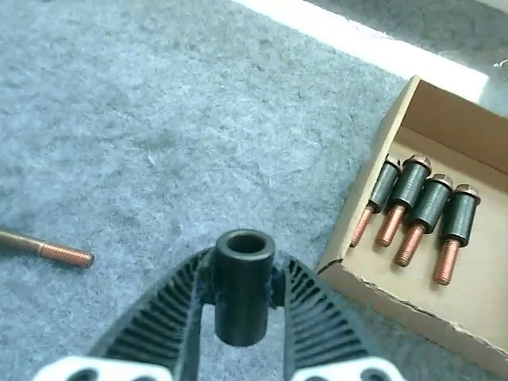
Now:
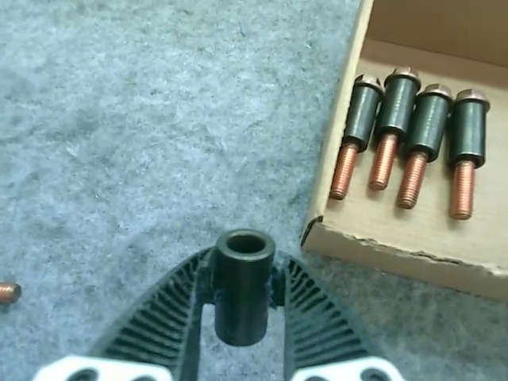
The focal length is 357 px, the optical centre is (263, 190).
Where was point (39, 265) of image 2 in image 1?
[111, 243]
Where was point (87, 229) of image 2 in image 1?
[152, 224]
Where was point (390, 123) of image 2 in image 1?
[401, 197]
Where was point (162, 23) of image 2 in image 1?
[238, 72]
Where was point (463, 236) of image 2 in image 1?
[439, 297]
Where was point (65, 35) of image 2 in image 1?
[160, 64]
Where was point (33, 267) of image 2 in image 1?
[106, 244]
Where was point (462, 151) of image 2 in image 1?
[452, 231]
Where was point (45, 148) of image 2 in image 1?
[130, 152]
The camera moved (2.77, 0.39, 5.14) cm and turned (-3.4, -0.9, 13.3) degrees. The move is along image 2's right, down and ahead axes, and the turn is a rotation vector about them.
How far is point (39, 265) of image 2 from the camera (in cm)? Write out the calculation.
Same point in image 1: (111, 243)
Lens distortion: small
Without the rotation = (111, 243) rotated by (3.4, 0.9, -13.3) degrees = (133, 254)
Parallax in x = 133 − 39 = 94 px
Pixels from centre = 133 − 263 = -130 px
Depth = (focal length × move right − pixels from centre × move ahead) ÷ parallax = (357 × 2.77 − (-130) × 5.14) ÷ 94 = (988.89 − (-668.2)) ÷ 94 = 1657.09 ÷ 94 = 17.6 cm
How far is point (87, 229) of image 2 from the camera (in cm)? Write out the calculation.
Same point in image 1: (152, 224)
Lens distortion: small
Without the rotation = (152, 224) rotated by (3.4, 0.9, -13.3) degrees = (167, 226)
Parallax in x = 167 − 87 = 80 px
Pixels from centre = 167 − 263 = -96 px
Depth = (focal length × move right − pixels from centre × move ahead) ÷ parallax = (357 × 2.77 − (-96) × 5.14) ÷ 80 = (988.89 − (-493.44)) ÷ 80 = 1482.33 ÷ 80 = 18.5 cm
